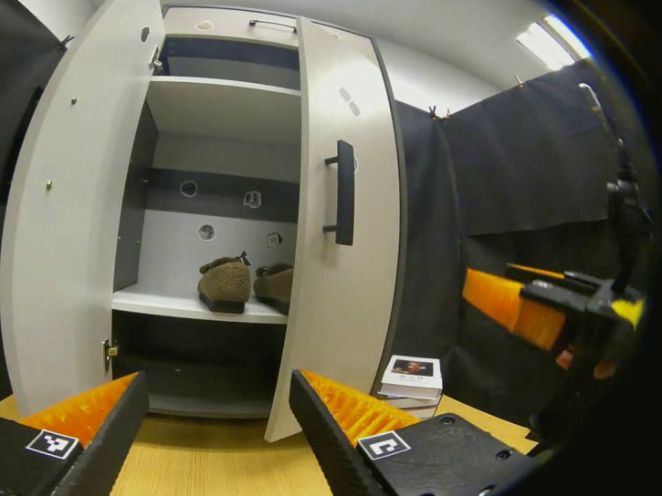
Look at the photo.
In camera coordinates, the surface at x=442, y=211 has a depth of 1069 mm.
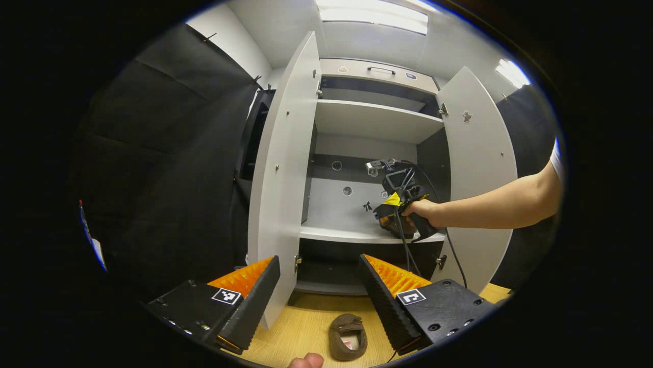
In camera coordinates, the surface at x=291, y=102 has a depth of 209 mm.
